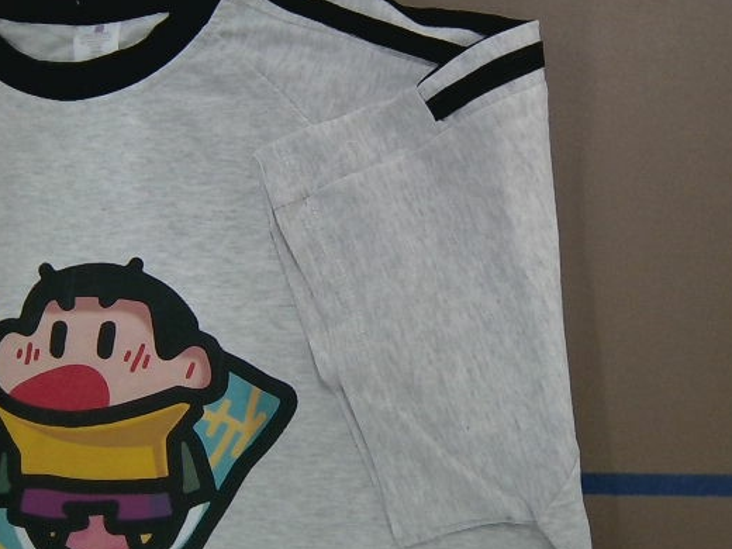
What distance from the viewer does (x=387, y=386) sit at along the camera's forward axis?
1.030 ft

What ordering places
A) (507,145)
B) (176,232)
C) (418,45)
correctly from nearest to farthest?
(507,145)
(418,45)
(176,232)

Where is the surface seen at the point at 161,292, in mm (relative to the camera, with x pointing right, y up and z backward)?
(-106, -9, -344)

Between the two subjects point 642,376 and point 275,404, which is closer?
point 642,376

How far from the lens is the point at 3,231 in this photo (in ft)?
1.192

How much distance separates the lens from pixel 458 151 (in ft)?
1.002

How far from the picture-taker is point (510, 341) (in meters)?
0.298

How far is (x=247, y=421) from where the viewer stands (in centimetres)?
33.1

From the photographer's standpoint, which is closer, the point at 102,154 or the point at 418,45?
the point at 418,45

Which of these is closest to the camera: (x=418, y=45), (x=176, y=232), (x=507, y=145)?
(x=507, y=145)

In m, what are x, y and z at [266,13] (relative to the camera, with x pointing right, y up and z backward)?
(-0.052, 0.138, -0.342)

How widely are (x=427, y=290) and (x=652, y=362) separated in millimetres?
109

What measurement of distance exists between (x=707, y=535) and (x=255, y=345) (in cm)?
22.9

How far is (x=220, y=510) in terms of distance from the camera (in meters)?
0.330

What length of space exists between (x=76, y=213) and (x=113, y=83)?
0.239 feet

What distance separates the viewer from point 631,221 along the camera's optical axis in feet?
0.995

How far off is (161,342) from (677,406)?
0.254 meters

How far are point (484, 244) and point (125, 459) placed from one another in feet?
0.698

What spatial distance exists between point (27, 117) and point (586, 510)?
0.355 meters

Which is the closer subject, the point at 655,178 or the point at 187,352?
the point at 655,178

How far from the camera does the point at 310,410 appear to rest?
32.5 cm

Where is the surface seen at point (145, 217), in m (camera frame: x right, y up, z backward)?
(-0.116, 0.030, -0.349)

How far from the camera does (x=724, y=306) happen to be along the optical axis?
293 millimetres
